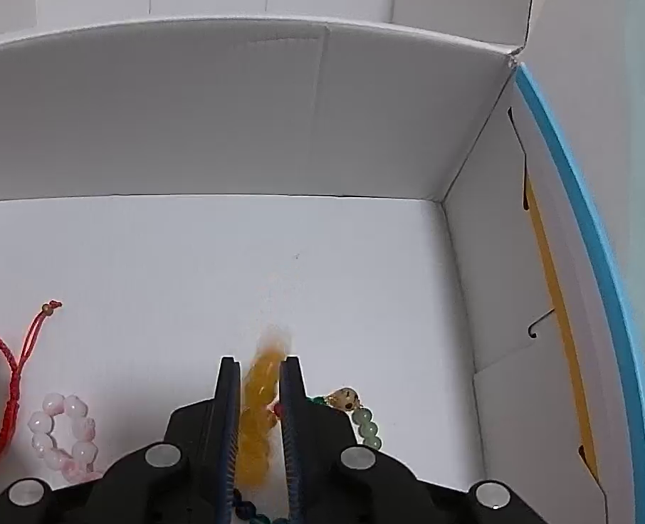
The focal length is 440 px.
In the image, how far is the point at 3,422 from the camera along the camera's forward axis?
0.17 metres

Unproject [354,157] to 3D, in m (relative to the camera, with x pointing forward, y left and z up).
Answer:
(0.240, -0.019, 0.058)

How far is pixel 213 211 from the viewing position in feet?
0.83

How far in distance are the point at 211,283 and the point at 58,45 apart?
146mm

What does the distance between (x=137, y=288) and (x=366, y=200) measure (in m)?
0.15

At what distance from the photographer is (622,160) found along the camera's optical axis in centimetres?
35.0

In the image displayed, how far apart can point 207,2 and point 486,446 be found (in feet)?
1.31

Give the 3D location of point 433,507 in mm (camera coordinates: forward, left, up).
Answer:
(67, -21, -43)

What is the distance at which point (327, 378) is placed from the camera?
0.22 metres

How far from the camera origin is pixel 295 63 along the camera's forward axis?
0.597 ft

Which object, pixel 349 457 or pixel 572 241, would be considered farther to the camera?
pixel 572 241

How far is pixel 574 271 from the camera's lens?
0.484 feet

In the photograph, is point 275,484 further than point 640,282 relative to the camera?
No

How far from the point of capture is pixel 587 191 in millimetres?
146

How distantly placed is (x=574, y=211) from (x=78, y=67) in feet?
0.72

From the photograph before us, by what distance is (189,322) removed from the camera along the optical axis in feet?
0.72

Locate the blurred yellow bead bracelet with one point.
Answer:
[258, 428]

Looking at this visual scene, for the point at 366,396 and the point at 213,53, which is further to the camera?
the point at 366,396
